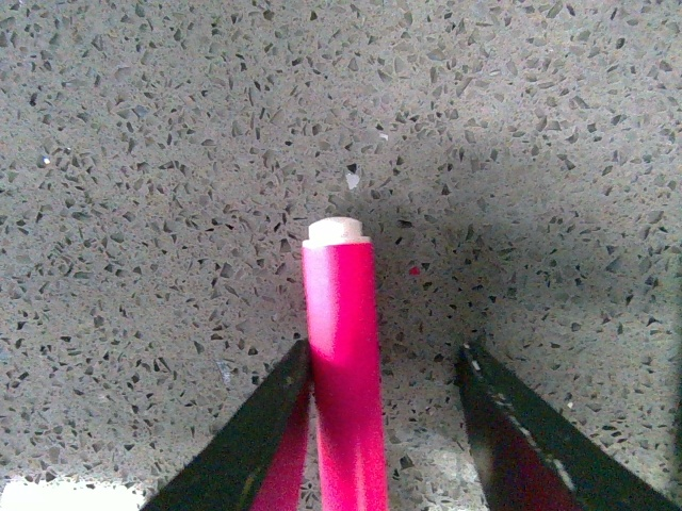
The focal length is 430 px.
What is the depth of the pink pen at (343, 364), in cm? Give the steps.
Physical span: about 1.3 cm
Edges: (312, 366), (378, 362)
Span in the image = sqrt((378 - 312)^2 + (366 - 362)^2) = 66 px
Distance from the camera = focal length * physical span / span in the image = 430 * 1.3 / 66 = 8.5 cm
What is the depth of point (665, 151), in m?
0.097
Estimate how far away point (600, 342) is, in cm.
9.8
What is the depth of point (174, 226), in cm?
10.1
